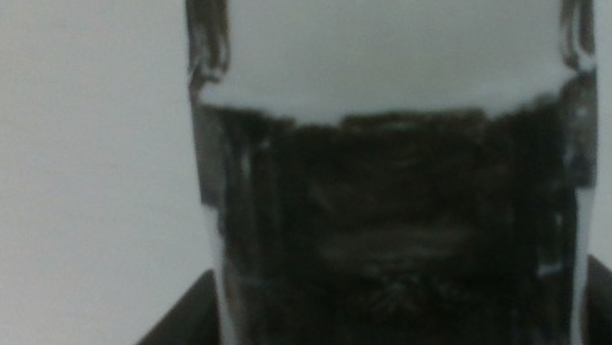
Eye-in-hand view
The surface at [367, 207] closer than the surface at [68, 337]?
Yep.
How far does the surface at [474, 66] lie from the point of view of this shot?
Looks like 8.1 cm.
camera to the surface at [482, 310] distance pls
Approximately 8.3 cm.
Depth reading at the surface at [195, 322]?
Approximately 10.2 cm.
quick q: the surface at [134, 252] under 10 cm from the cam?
Nope.
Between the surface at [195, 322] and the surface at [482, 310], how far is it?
Close to 3.9 cm.
